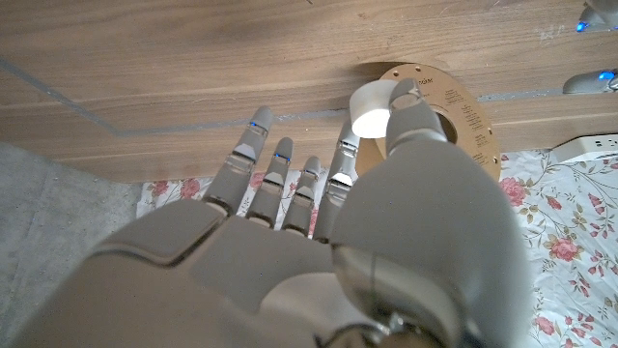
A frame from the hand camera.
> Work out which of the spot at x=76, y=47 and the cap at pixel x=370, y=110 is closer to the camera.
The cap at pixel x=370, y=110
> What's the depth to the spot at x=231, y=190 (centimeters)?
11.1 cm
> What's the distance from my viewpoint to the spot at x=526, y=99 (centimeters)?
40.6 cm
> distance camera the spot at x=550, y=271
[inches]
21.9 in
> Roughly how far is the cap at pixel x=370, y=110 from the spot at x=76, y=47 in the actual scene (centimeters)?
35.1 cm
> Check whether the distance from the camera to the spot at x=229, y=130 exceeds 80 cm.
No
